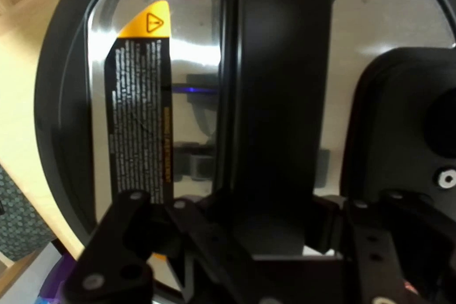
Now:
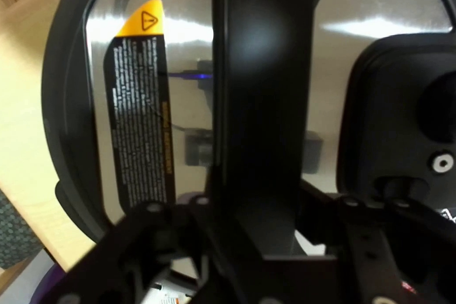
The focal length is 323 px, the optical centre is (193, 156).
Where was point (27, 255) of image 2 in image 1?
[36, 247]
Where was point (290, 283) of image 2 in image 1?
on the gripper
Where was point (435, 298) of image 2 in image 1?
on the gripper
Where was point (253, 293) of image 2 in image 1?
on the gripper
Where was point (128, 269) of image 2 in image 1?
on the gripper
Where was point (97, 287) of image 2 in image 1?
on the gripper
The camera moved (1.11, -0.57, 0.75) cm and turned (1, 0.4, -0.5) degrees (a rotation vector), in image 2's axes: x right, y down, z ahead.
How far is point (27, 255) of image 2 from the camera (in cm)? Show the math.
Match in image 1: (36, 247)
Lens distortion: small
Corrected for the turn = (36, 247) rotated by (-1, -0.4, 0.5) degrees = (32, 252)
Shift in x = 32 - 27 = 5 px, too small to triangulate
Depth by eye ≈ 102.9 cm
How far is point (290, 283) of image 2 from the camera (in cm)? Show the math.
Match in image 1: it moves with the camera, so can't triangulate
Depth by eye ≈ 8.7 cm
